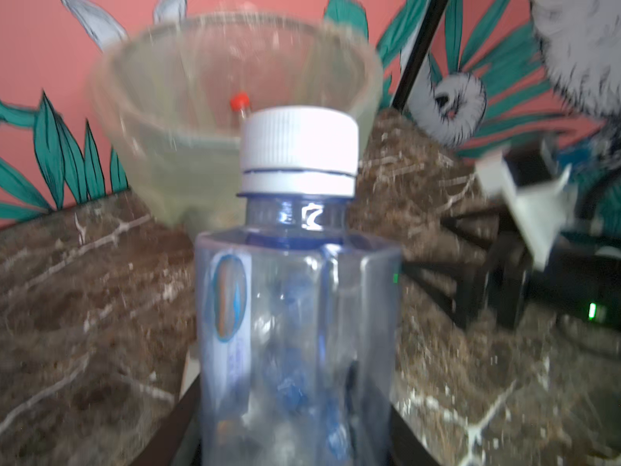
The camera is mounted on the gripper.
checking depth order, the surface at [63, 189] or the surface at [437, 83] nearer the camera?
Answer: the surface at [63, 189]
So which is further, the surface at [152, 396] or the surface at [63, 240]?
Answer: the surface at [63, 240]
The surface at [487, 112] is how far from the camera?
Answer: 669 mm
Of the surface at [373, 142] and the surface at [300, 122], which is a longer way from the camera?
Answer: the surface at [373, 142]
Distance of the surface at [300, 122] relative to the surface at [487, 112]?
Answer: 778 mm
